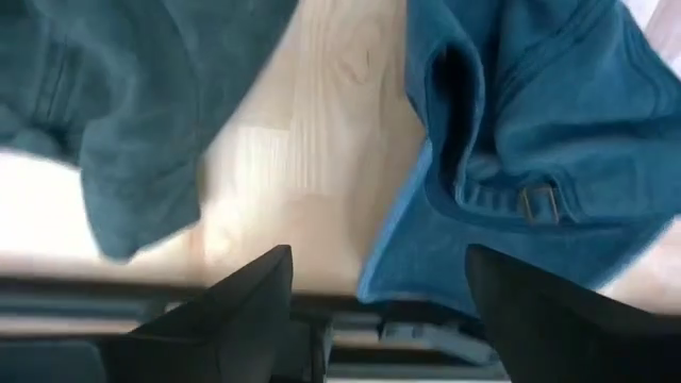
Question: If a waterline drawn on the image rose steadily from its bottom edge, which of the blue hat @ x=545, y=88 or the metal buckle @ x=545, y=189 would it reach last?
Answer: The blue hat

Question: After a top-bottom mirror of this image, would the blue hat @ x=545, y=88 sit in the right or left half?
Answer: Right

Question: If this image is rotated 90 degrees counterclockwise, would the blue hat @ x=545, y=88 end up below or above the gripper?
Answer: Above

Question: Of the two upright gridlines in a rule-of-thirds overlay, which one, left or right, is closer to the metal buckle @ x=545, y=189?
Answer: Right

